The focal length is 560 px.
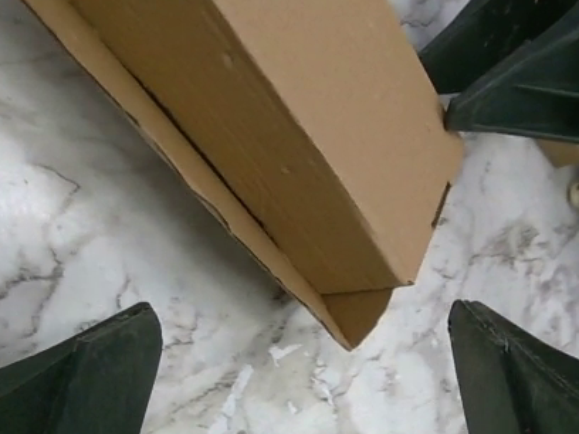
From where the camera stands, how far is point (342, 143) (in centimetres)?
20.3

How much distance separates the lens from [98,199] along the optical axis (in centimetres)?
19.4

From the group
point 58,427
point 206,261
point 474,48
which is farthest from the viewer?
point 474,48

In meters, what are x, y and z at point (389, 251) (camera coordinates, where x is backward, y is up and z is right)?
(-0.217, -0.014, 0.040)

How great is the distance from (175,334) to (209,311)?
18 millimetres

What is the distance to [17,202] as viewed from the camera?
17.6 centimetres

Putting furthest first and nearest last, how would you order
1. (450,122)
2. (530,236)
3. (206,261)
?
(530,236)
(450,122)
(206,261)

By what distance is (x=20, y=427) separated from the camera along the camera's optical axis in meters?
0.08

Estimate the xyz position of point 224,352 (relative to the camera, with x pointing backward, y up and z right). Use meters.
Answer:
(-0.223, -0.054, -0.026)

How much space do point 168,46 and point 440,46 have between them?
0.16m

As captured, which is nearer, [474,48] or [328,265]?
[328,265]

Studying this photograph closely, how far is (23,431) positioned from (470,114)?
22.8 cm

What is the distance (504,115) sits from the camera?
266 millimetres

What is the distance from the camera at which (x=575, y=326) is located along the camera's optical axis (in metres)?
0.52

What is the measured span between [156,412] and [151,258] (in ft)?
0.18

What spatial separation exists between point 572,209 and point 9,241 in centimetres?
52.6

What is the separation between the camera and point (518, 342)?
10.4cm

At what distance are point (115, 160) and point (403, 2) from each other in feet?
0.76

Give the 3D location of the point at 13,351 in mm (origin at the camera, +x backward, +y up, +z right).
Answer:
(-169, -40, -82)

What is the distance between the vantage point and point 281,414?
0.24 m

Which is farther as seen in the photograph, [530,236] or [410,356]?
[530,236]

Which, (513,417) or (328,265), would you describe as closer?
(513,417)

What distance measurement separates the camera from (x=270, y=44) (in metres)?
0.18
